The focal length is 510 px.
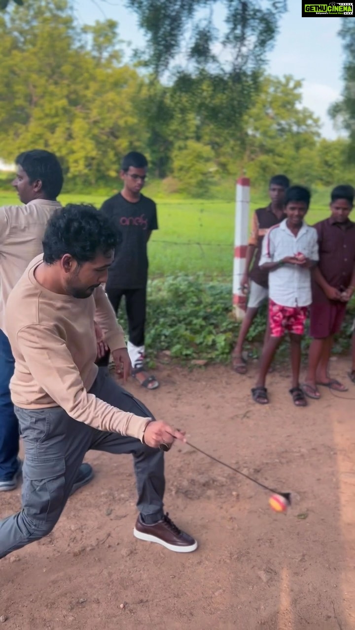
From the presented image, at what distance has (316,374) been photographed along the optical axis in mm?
5023

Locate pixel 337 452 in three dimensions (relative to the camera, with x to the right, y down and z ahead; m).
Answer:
(1.24, 1.06, 3.92)

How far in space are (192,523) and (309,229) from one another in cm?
268

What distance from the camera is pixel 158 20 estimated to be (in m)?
5.68

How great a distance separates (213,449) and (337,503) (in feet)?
3.38

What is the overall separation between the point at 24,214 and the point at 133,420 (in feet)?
4.92

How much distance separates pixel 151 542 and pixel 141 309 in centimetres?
249

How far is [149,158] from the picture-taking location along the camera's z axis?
730 cm

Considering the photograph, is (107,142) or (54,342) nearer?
(54,342)

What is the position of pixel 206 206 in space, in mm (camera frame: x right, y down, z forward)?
(410, -1545, 7188)

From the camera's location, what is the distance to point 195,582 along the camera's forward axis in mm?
2598

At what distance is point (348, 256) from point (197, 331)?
198 centimetres

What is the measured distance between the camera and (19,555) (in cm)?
280

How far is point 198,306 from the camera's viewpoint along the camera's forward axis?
6.34 meters

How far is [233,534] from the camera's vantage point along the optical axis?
2.98 metres

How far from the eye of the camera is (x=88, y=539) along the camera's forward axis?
2.94 metres

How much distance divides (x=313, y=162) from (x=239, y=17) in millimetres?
2510

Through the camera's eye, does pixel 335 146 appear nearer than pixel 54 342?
No

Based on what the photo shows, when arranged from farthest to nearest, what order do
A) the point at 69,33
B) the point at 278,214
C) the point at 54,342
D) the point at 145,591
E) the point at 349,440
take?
the point at 69,33, the point at 278,214, the point at 349,440, the point at 145,591, the point at 54,342

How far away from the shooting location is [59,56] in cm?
691

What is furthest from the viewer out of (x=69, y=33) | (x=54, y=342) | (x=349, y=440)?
(x=69, y=33)

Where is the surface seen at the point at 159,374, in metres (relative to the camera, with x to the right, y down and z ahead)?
(-0.19, 0.62, 5.27)

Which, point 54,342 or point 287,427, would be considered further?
point 287,427
